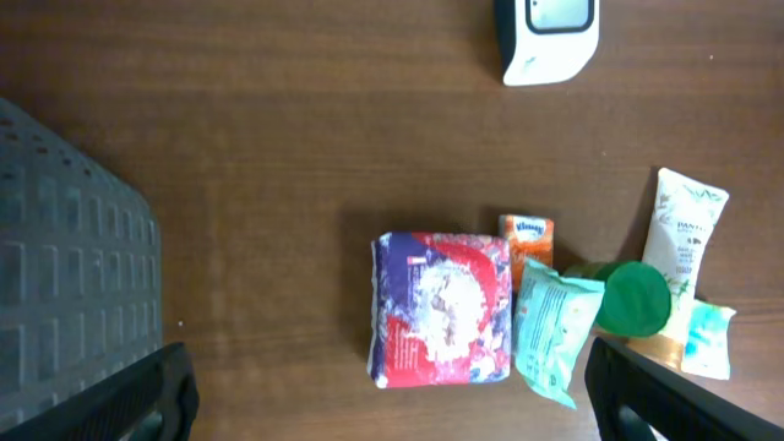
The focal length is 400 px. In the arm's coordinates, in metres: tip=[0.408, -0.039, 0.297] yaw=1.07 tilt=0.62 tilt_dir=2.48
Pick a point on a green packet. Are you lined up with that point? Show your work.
Green packet: at (559, 300)
Spot straight below the gripper: (357, 302)
Error right in the picture: about 0.175 m
Error up in the picture: about 0.006 m
Picture right, in the arm's axes = (cos(yaw), sin(yaw)) = (cos(1.07), sin(1.07)) = (0.480, 0.877)
Picture up, in the arm's axes = (-sin(yaw), cos(yaw)) = (-0.877, 0.480)
Move = error right * picture right + error up * picture up = 0.175 * (0.480, 0.877) + 0.006 * (-0.877, 0.480) = (0.079, 0.156) m
New position = tip + move = (0.408, -0.039) + (0.079, 0.156) = (0.487, 0.117) m
Length of the move = sqrt(0.079^2 + 0.156^2) = 0.175 m
Lined up (within 0.02 m)? 0.175 >= 0.02, so no
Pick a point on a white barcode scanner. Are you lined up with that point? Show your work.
White barcode scanner: at (548, 28)
Spot straight below the gripper: (357, 302)
Error right in the picture: about 0.178 m
Error up in the picture: about 0.268 m
Picture right, in the arm's axes = (cos(yaw), sin(yaw)) = (cos(1.07), sin(1.07)) = (0.480, 0.877)
Picture up, in the arm's axes = (-sin(yaw), cos(yaw)) = (-0.877, 0.480)
Move = error right * picture right + error up * picture up = 0.178 * (0.480, 0.877) + 0.268 * (-0.877, 0.480) = (-0.150, 0.285) m
New position = tip + move = (0.408, -0.039) + (-0.150, 0.285) = (0.258, 0.246) m
Length of the move = sqrt((-0.150)^2 + 0.285^2) = 0.322 m
Lined up (within 0.02 m)? 0.322 >= 0.02, so no
